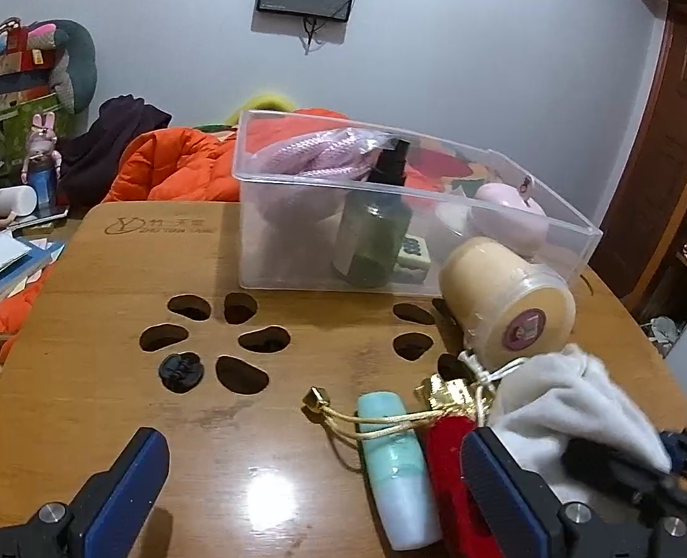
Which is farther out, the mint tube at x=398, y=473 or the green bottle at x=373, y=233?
the green bottle

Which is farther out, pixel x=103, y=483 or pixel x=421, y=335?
pixel x=421, y=335

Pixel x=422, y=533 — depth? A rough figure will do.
roughly 0.12 m

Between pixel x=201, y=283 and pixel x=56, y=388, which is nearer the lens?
pixel x=56, y=388

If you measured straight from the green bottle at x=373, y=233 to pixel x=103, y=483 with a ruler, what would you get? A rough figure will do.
roughly 0.18 m

